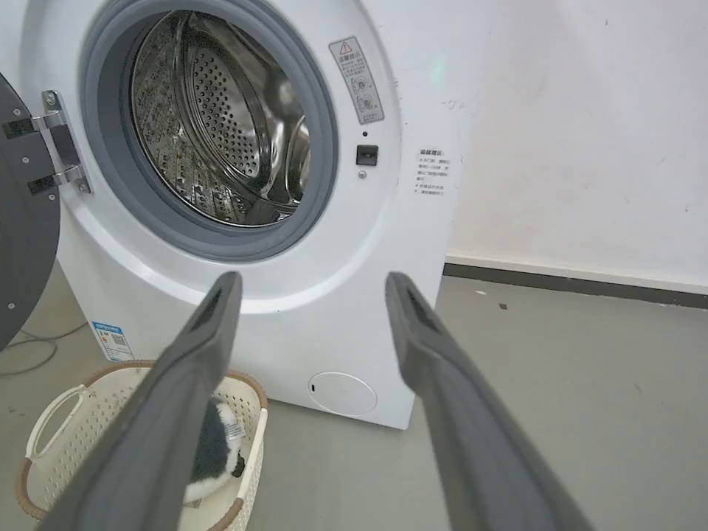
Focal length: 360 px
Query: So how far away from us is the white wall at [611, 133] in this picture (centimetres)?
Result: It's roughly 79.8 centimetres from the lens.
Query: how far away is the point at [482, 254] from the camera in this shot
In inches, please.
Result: The camera is 39.1 inches from the point at [482, 254].
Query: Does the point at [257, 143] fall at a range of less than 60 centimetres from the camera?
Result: No
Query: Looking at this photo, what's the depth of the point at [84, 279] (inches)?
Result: About 22.2 inches.
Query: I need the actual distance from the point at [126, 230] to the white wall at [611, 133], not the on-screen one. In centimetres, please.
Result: Around 94.9 centimetres.
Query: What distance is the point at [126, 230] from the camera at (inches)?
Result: About 20.1 inches from the camera.
